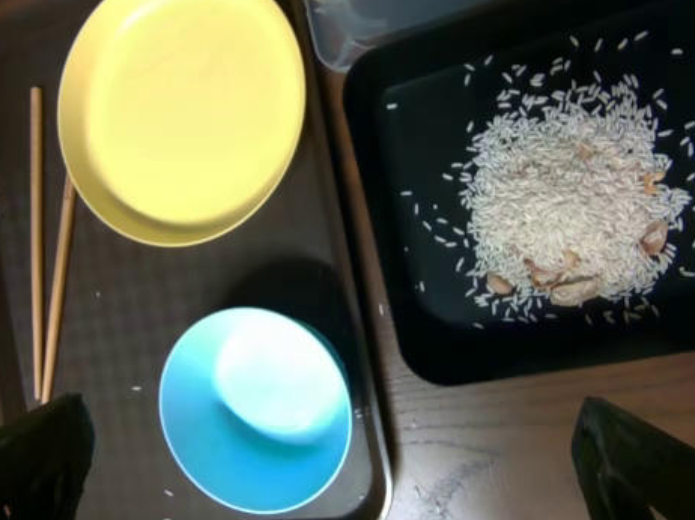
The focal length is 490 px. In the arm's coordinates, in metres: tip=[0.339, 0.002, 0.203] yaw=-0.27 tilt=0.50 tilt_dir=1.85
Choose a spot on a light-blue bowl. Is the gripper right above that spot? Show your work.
Light-blue bowl: at (262, 472)
Going straight down, the gripper lands at: (423, 316)
Gap right in the image ≈ -0.097 m
Gap up in the image ≈ -0.100 m
Image right, in the arm's axes = (cos(yaw), sin(yaw)) = (cos(-0.27), sin(-0.27)) = (0.964, -0.267)
Image up, in the arm's axes = (-sin(yaw), cos(yaw)) = (0.267, 0.964)
Move = gap right × image right + gap up × image up = -0.097 × (0.964, -0.267) + (-0.100) × (0.267, 0.964) = (-0.120, -0.071) m
Target = tip + move = (0.339, 0.002) + (-0.120, -0.071) = (0.219, -0.069) m
Length of the move = √((-0.120)² + (-0.071)²) = 0.139 m
Lined up (within 0.02 m)? 0.139 ≥ 0.02, so no
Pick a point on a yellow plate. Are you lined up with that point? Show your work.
Yellow plate: at (182, 105)
Going straight down, the gripper lands at: (423, 316)
Gap right in the image ≈ -0.164 m
Gap up in the image ≈ 0.140 m
Image right, in the arm's axes = (cos(yaw), sin(yaw)) = (cos(-0.27), sin(-0.27)) = (0.964, -0.267)
Image up, in the arm's axes = (-sin(yaw), cos(yaw)) = (0.267, 0.964)
Move = gap right × image right + gap up × image up = -0.164 × (0.964, -0.267) + 0.140 × (0.267, 0.964) = (-0.121, 0.179) m
Target = tip + move = (0.339, 0.002) + (-0.121, 0.179) = (0.218, 0.181) m
Length of the move = √((-0.121)² + 0.179²) = 0.216 m
Lined up (within 0.02 m)? 0.216 ≥ 0.02, so no
